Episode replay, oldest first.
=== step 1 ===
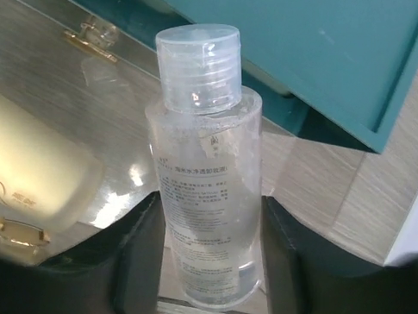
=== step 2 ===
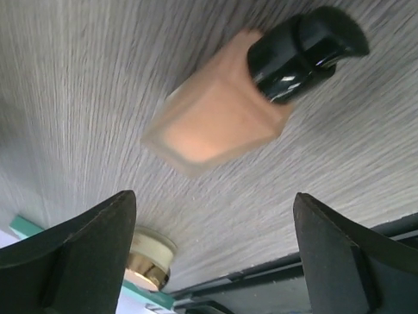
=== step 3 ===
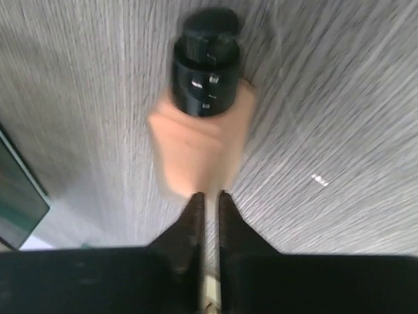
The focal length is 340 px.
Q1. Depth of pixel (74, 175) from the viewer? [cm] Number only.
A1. 31.2

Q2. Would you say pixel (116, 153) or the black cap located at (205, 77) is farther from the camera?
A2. pixel (116, 153)

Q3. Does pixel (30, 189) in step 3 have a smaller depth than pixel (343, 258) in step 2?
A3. No

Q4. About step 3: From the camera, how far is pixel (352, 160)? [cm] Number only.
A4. 13.6

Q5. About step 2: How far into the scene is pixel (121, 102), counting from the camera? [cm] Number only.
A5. 19.4

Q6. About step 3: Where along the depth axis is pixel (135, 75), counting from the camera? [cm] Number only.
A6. 15.6

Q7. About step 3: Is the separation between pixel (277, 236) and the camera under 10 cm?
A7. No

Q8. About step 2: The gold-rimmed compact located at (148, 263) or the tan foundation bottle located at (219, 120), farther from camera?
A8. gold-rimmed compact

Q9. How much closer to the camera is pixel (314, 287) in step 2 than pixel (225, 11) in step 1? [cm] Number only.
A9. 2.8

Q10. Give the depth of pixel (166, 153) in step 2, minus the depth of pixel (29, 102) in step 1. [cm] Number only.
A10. -9.9

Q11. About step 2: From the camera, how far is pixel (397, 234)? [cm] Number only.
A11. 19.3

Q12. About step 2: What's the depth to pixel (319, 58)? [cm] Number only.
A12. 9.6

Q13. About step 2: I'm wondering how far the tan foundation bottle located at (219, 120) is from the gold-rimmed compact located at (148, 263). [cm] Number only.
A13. 25.1

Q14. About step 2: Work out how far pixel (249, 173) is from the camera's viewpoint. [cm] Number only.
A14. 20.0

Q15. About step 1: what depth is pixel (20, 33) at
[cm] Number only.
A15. 24.6

